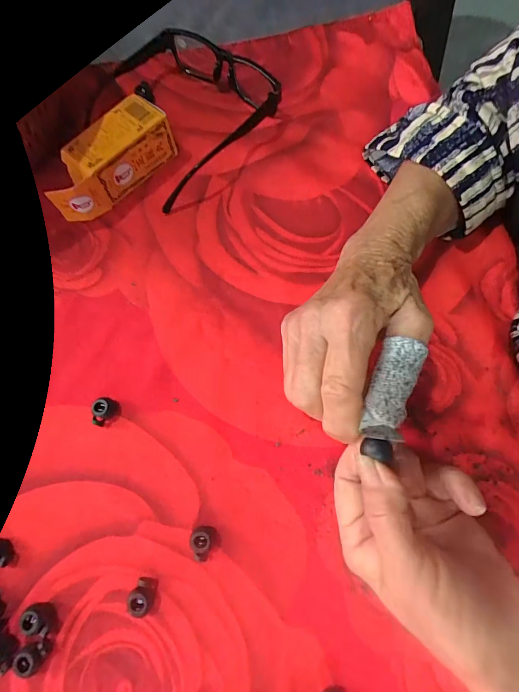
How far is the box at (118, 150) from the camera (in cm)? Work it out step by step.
Opposite edges: (54, 205), (165, 113)
True size ≈ 12.0 cm
Size in the image = √((165 - 54)² + (205 - 113)²) = 144 px
Focal length ≈ 360 px
Distance = focal length · true size / size in the image = 360 · 12.0 / 144 = 30.0 cm
